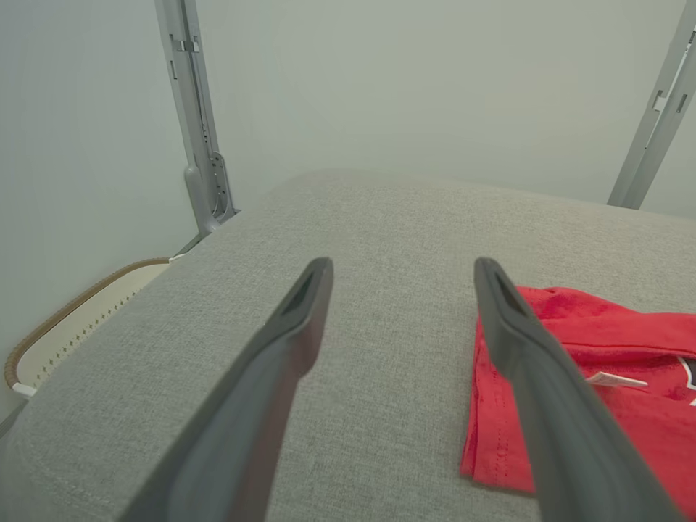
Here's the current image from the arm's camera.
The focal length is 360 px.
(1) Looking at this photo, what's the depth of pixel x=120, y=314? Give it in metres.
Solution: 0.311
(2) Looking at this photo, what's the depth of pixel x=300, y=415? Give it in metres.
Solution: 0.220
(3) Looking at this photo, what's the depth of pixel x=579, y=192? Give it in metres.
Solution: 0.722
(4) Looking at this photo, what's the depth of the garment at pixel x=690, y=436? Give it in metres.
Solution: 0.171
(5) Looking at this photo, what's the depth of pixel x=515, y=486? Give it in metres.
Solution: 0.175
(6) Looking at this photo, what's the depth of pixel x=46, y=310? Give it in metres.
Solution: 0.553
